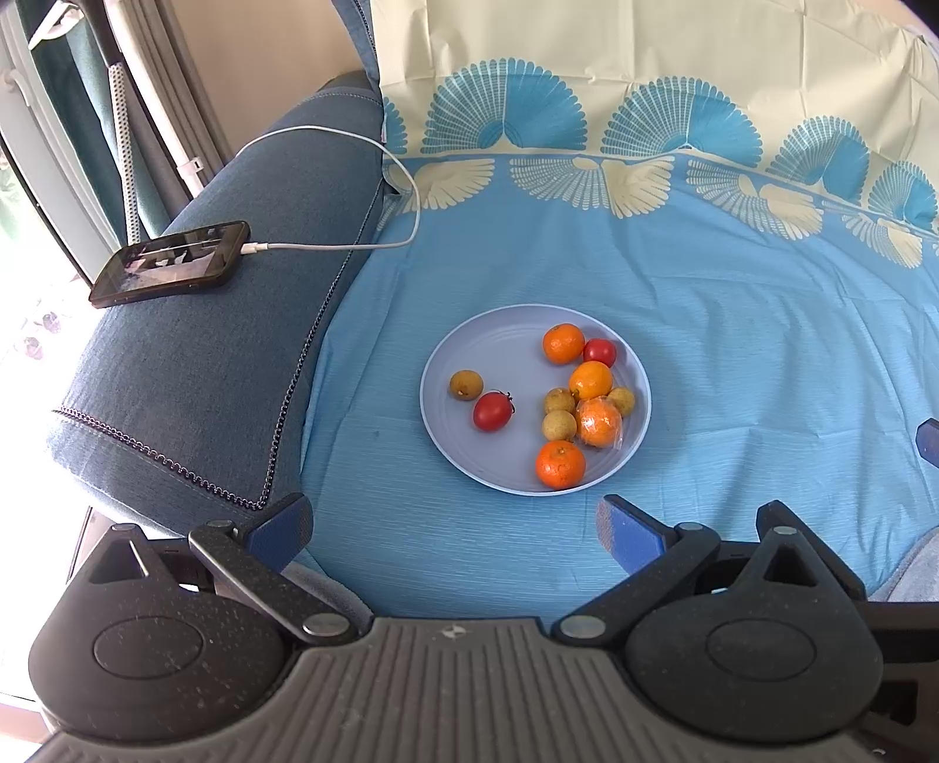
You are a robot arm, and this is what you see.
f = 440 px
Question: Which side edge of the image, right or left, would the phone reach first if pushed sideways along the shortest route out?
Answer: left

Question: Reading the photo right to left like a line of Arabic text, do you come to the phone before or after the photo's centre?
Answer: after

